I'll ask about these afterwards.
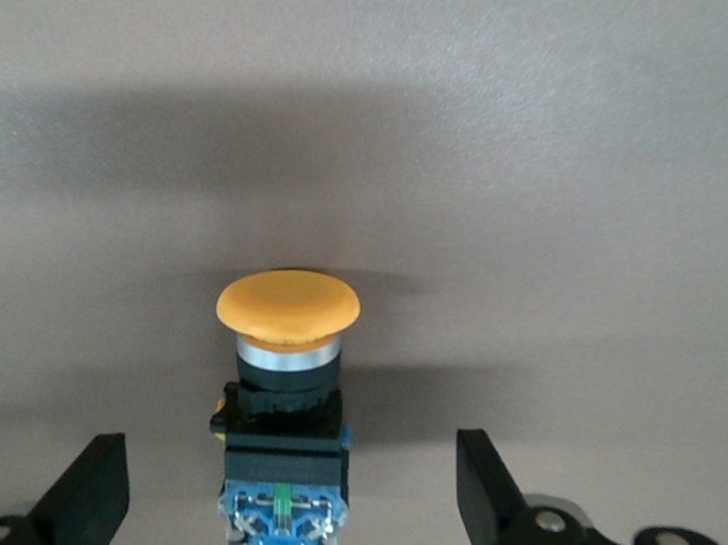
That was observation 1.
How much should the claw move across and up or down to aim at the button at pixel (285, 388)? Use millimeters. 1 millimeter left and 21 millimeters up, roughly.
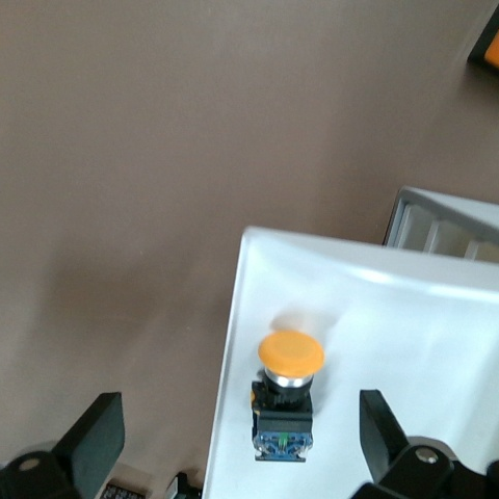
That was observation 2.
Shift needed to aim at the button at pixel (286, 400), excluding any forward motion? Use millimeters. Shift 22 millimeters right and 36 millimeters down.
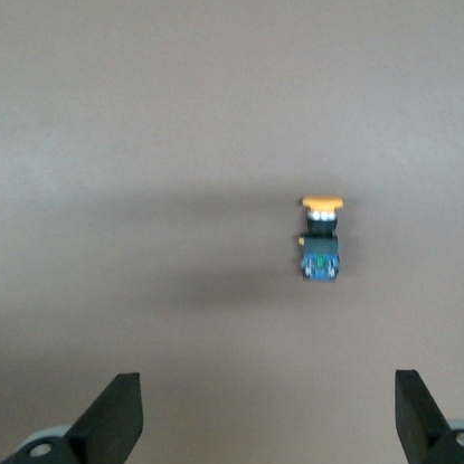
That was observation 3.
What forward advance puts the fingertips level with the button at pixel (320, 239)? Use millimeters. 256 millimeters along the approach axis.
